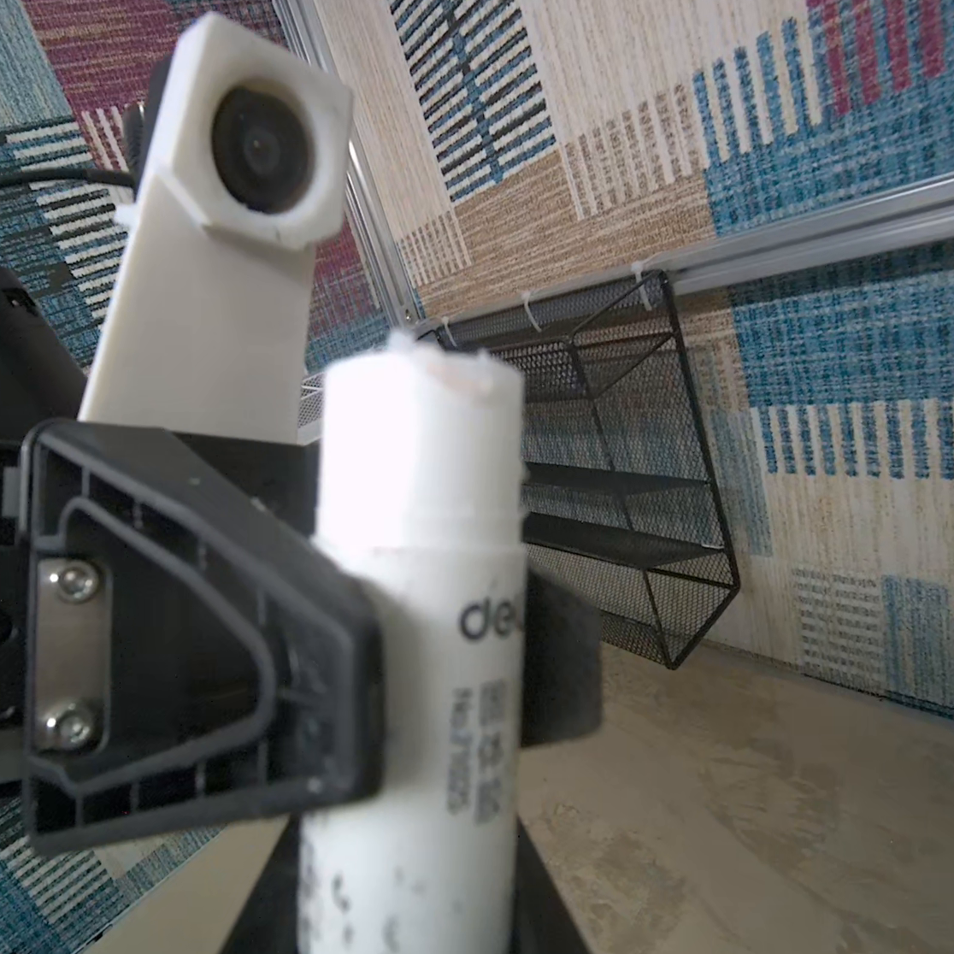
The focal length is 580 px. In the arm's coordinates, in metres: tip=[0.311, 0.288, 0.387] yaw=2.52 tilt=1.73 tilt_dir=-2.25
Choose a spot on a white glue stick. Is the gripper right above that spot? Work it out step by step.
White glue stick: at (408, 857)
Going straight down, the gripper lands: below the picture
Gap right in the picture ≈ 0.011 m
Gap up in the picture ≈ -0.033 m (measured parallel to the ground, though from here the point appears above the landing spot)
Picture right, in the arm's axes = (cos(yaw), sin(yaw)) = (cos(2.52), sin(2.52)) = (-0.813, 0.582)
Picture up, in the arm's axes = (-sin(yaw), cos(yaw)) = (-0.582, -0.813)
Move = gap right * picture right + gap up * picture up = 0.011 * (-0.813, 0.582) + (-0.033) * (-0.582, -0.813) = (0.010, 0.033) m
Goal = tip + move = (0.311, 0.288) + (0.010, 0.033) = (0.321, 0.321) m
Distance to move = sqrt(0.010^2 + 0.033^2) = 0.034 m
Lined up (within 0.02 m)? 0.034 >= 0.02, so no
